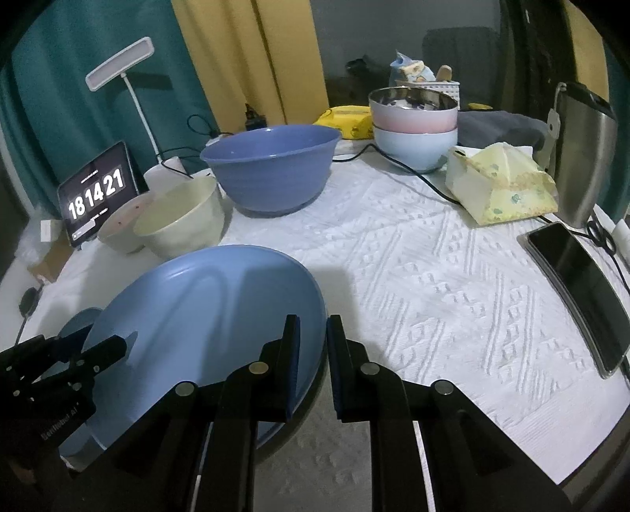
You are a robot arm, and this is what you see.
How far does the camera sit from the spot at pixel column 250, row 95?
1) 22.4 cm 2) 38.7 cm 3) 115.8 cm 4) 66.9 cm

2

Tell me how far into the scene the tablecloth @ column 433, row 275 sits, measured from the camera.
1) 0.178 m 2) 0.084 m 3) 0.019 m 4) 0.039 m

1

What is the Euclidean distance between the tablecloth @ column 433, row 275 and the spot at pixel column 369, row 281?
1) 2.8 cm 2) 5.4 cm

2

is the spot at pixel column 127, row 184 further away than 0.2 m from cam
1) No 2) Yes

2

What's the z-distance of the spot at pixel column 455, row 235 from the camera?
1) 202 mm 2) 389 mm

1

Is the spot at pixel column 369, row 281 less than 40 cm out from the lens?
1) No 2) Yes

2

